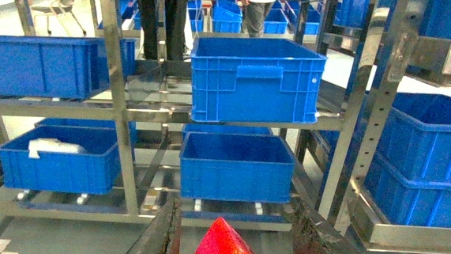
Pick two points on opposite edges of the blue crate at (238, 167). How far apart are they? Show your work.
Physical size ≈ 40.6 cm
Edges: (181, 165), (293, 169)
Size in pixels = sqrt((293 - 181)^2 + (169 - 165)^2) = 112 px
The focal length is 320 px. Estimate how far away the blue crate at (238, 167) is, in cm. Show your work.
Depth = focal length * physical size / size in pixels = 320 * 40.6 / 112 = 116.0 cm
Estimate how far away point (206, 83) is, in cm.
75.3
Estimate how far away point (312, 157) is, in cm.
163.3
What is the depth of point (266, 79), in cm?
75.0
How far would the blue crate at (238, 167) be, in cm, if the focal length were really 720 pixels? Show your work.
Depth = focal length * physical size / size in pixels = 720 * 40.6 / 112 = 261.0 cm
